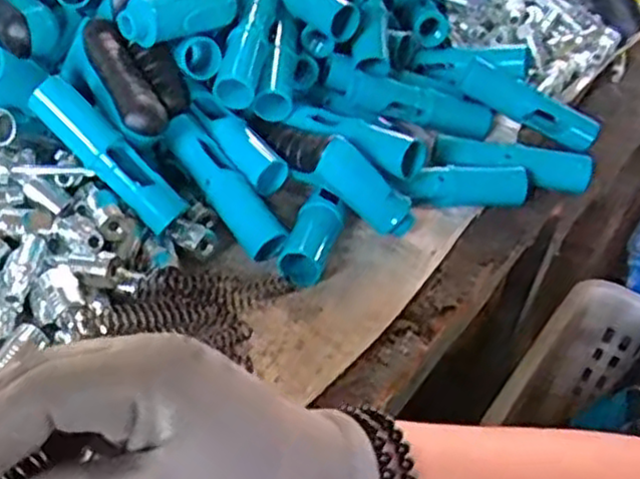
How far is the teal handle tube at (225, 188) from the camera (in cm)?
51.3
